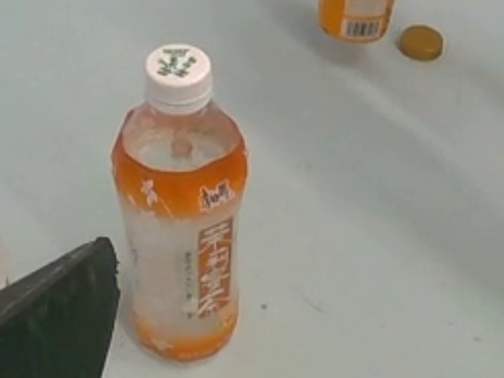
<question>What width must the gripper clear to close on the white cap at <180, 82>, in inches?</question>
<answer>about 1.1 in</answer>
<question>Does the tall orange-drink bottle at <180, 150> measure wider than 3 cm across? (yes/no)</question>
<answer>yes</answer>
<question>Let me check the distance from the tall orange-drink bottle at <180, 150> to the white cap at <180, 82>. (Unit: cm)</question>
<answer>about 3.8 cm</answer>
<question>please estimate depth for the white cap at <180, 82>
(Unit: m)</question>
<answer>about 0.351 m</answer>
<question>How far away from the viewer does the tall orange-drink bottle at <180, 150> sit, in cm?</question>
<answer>about 37.4 cm</answer>
